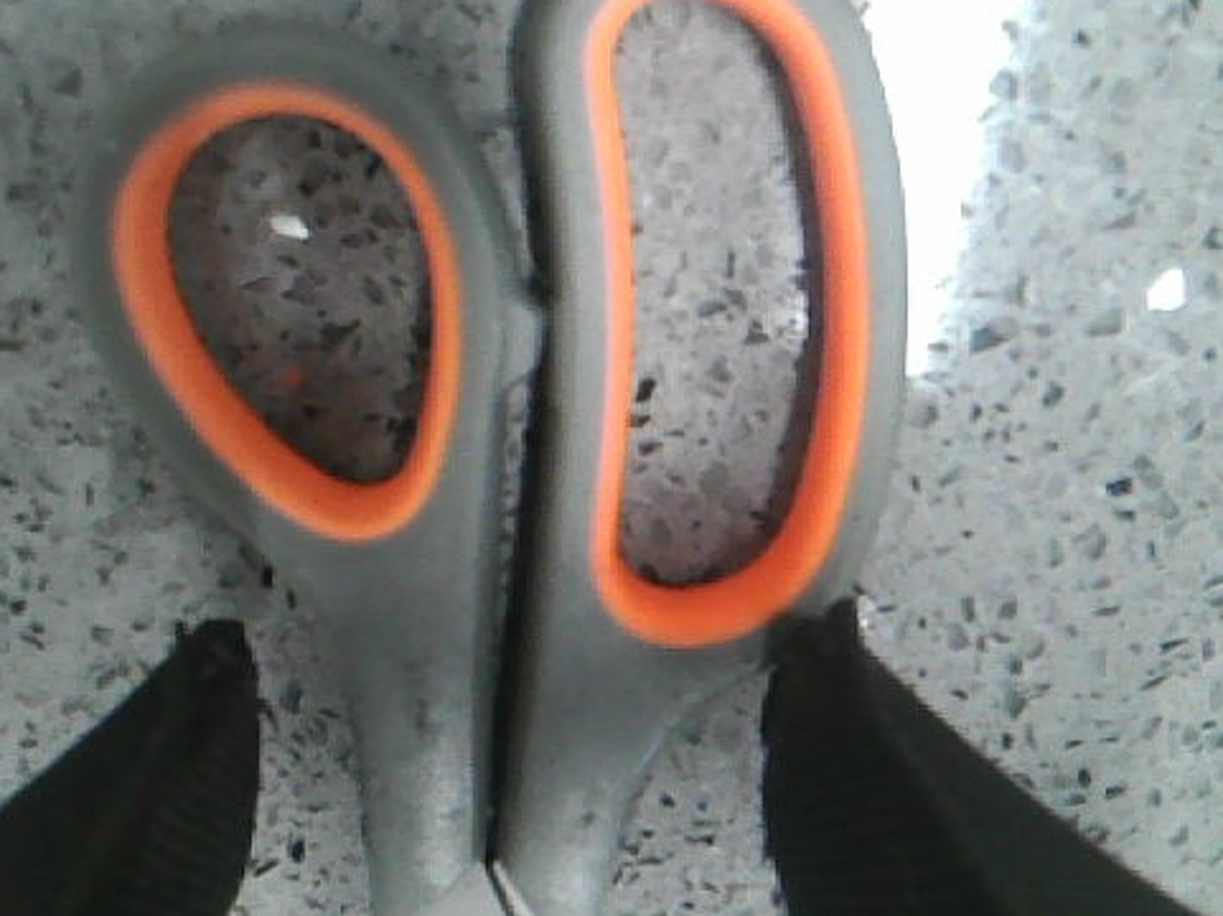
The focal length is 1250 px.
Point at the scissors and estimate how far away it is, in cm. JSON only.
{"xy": [517, 703], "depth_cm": 12.9}
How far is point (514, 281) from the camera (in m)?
0.121
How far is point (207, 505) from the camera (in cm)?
12.8
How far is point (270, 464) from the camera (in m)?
0.126
